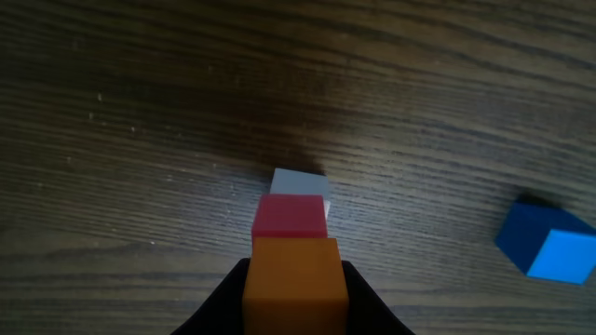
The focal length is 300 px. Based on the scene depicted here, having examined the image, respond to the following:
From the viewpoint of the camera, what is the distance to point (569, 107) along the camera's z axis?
0.437ft

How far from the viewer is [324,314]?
0.213 ft

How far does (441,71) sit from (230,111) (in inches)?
3.73

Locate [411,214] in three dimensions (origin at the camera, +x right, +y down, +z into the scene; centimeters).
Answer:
(6.2, 2.4, 15.5)

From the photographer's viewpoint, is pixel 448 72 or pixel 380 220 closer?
pixel 448 72

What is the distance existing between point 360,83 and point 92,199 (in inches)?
5.82

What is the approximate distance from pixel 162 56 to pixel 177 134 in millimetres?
35

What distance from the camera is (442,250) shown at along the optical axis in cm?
16.2

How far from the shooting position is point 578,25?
122 mm

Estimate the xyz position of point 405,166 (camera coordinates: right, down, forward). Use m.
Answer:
(0.055, -0.001, 0.146)

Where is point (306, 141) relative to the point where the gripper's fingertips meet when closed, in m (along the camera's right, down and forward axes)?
(0.007, -0.048, 0.047)

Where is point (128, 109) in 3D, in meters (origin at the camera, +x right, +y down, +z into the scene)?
(-0.076, -0.028, 0.140)

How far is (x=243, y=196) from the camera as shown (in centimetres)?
15.5

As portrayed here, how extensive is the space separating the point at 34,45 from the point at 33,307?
159mm

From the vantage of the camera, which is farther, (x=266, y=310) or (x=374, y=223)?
(x=374, y=223)

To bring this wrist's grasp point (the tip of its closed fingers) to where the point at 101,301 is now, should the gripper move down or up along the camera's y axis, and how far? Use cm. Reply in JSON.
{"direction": "down", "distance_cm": 4.7}

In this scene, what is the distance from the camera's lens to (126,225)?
0.163 metres

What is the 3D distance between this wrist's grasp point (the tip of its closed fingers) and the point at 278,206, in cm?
2.8

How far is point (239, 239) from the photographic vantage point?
16.4 centimetres

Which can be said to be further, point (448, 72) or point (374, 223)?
point (374, 223)

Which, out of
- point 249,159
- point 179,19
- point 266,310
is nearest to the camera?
point 266,310

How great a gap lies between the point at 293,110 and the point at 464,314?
15.8 cm

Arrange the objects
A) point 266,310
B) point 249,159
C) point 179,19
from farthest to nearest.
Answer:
point 249,159 > point 179,19 > point 266,310

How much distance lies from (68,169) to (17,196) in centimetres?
3.6

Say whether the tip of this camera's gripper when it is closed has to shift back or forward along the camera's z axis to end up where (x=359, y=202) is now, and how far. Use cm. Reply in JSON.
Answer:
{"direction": "forward", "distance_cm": 5.7}

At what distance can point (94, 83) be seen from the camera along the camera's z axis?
0.137 m

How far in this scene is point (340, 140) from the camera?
14.2cm
